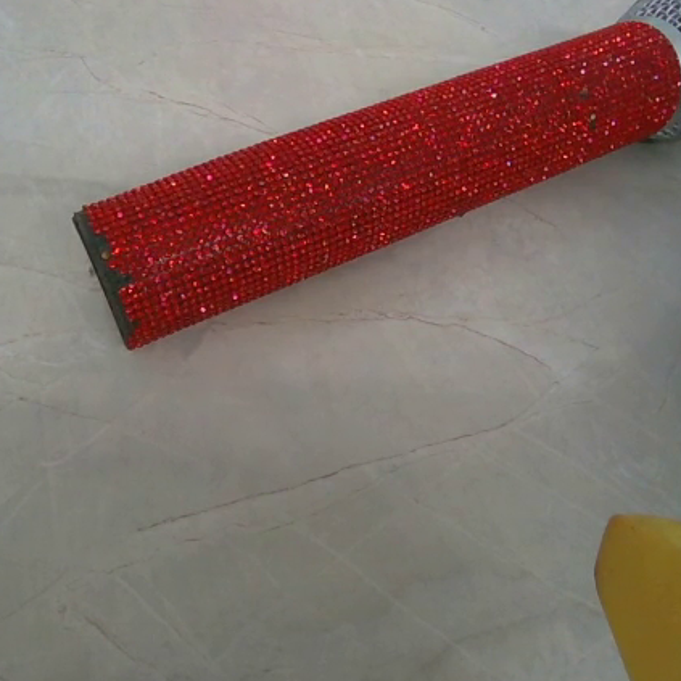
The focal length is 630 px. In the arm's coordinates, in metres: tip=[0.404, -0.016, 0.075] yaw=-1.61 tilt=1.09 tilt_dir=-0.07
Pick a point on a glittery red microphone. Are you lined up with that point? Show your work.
Glittery red microphone: pixel (383, 168)
Going straight down, the gripper lands at: (266, 626)
Offset right in the picture ≈ 0.028 m
Offset up in the picture ≈ 0.101 m
Picture right, in the arm's axes = (cos(yaw), sin(yaw)) = (cos(-1.61), sin(-1.61)) = (-0.039, -0.999)
Picture up, in the arm's axes = (-sin(yaw), cos(yaw)) = (0.999, -0.039)
Move = offset right × picture right + offset up × picture up = 0.028 × (-0.039, -0.999) + 0.101 × (0.999, -0.039) = (0.100, -0.032) m
Goal = tip + move = (0.404, -0.016) + (0.100, -0.032) = (0.504, -0.048) m
Distance to move = √(0.100² + (-0.032)²) = 0.105 m
Lined up (within 0.02 m)? 0.105 ≥ 0.02, so no
